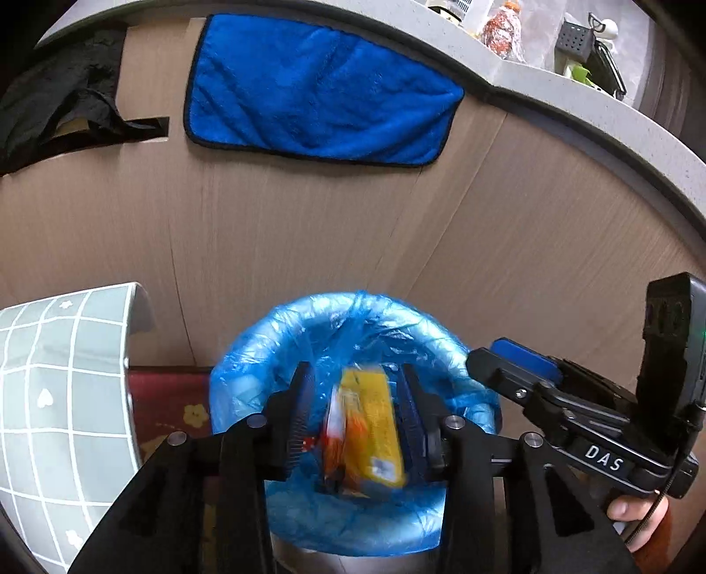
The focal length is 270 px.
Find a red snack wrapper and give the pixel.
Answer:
(336,433)

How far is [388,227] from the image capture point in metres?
0.447

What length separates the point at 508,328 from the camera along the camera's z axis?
319mm

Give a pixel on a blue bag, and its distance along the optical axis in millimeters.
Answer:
(353, 309), 262 millimeters

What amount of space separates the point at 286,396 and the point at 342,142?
1.030 ft

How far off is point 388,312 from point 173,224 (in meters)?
0.310

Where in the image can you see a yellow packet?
(375, 424)

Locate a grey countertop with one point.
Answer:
(618, 115)

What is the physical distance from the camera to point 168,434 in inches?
19.18

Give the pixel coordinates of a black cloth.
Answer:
(58, 111)

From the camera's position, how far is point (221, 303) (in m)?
0.443

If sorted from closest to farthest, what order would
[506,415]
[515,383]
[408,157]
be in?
[515,383], [506,415], [408,157]

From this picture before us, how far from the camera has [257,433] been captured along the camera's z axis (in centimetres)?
7.0

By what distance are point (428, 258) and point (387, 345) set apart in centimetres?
23.5

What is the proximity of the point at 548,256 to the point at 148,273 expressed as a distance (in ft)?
1.849

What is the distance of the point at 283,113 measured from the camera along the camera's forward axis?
0.808 feet

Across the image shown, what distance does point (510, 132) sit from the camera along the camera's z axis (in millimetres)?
279

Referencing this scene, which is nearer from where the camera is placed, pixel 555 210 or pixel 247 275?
pixel 555 210

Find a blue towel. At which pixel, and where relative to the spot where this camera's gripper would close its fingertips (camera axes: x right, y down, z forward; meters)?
[318,93], offset (-0.040, -0.267, 0.112)

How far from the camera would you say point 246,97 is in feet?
0.710

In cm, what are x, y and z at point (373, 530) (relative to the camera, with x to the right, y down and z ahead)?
(1.2, 14.4, 12.3)

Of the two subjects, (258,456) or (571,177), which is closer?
(258,456)

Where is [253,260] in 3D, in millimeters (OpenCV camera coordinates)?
(-158, -59, 404)
